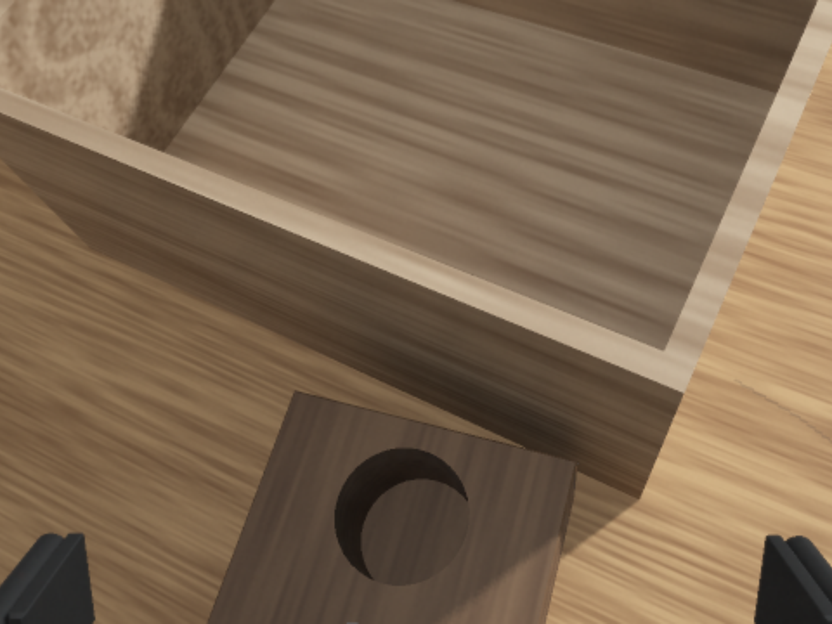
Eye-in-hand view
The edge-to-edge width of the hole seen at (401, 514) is 3 centimetres.
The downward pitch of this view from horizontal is 63°.
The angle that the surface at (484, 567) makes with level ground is 0°.
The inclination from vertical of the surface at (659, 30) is 0°.
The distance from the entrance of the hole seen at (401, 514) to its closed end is 3 centimetres.
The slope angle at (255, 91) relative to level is 0°.
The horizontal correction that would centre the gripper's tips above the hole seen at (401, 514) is 2 centimetres.
